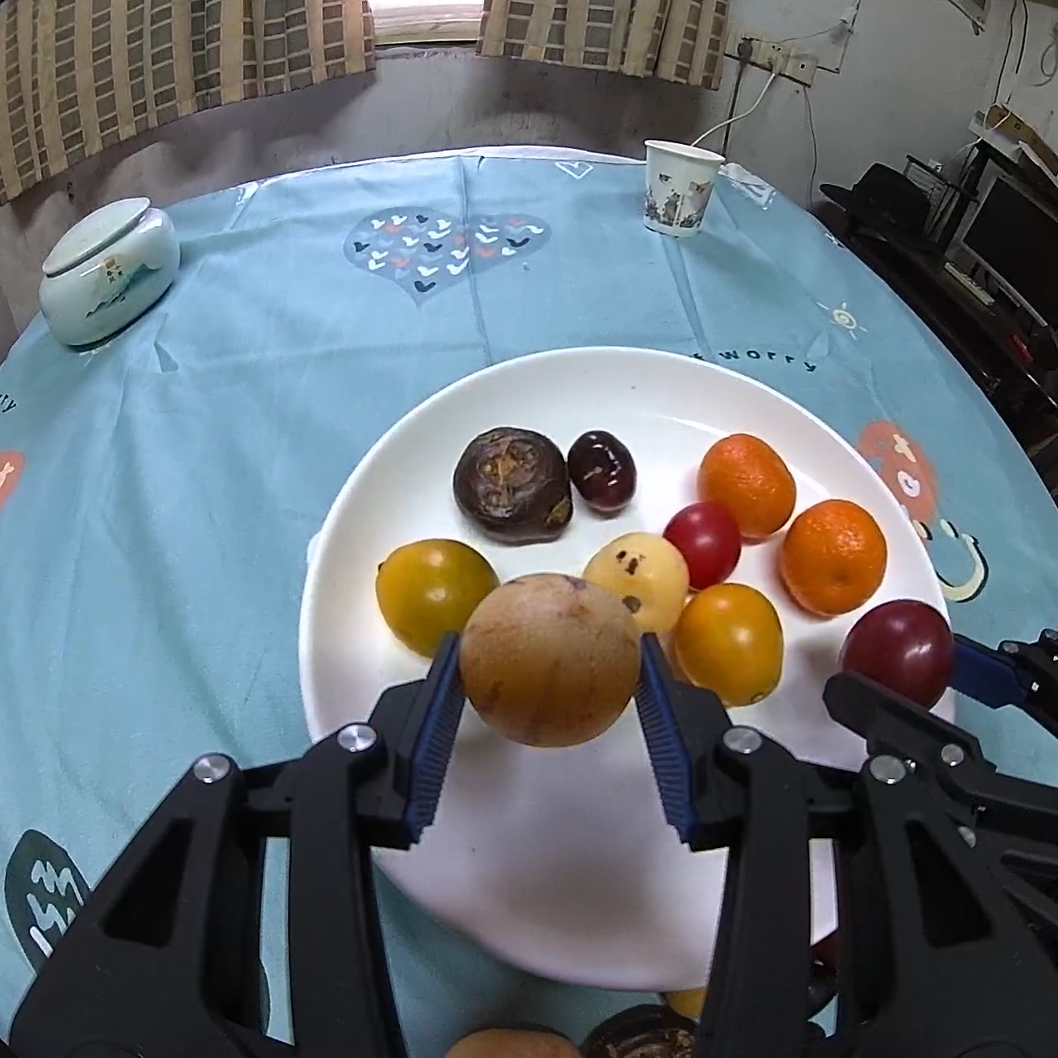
Looking at the image, the small red tomato at (701, 543) is positioned relative to the paper cup at (677, 185) in this vertical direction: down.
toward the paper cup at (677, 185), the camera-relative depth direction for the round tan fruit at (549, 657): farther
the depth move for the paper cup at (677, 185) to reach the small red tomato at (701, 543), relative to the camera, is closer
Considering only the image's vertical axis, the way the white plate at (548, 895) lies from the round tan fruit at (549, 657) is down.
the depth move for the white plate at (548, 895) to reach the paper cup at (677, 185), relative to the camera, is farther
